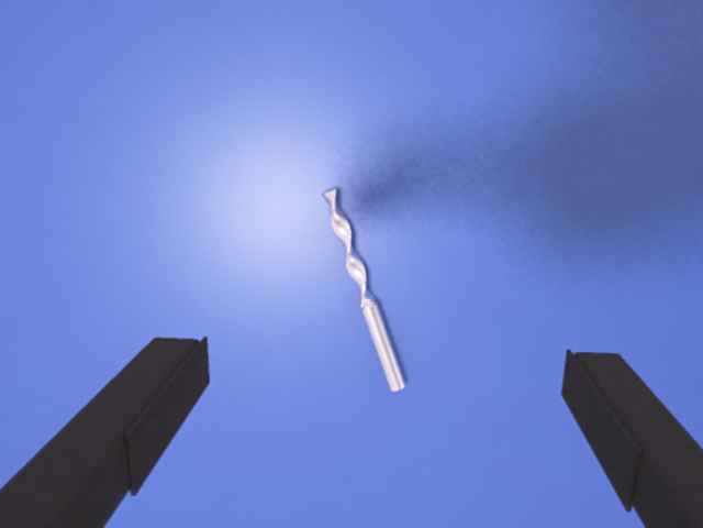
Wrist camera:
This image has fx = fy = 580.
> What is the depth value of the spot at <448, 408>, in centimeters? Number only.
27.1
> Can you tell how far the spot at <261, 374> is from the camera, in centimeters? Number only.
27.5
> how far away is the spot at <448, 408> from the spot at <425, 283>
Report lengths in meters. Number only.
0.062
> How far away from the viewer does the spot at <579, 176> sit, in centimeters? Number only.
24.1
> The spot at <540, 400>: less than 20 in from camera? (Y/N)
Y.
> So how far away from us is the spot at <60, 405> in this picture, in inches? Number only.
11.3
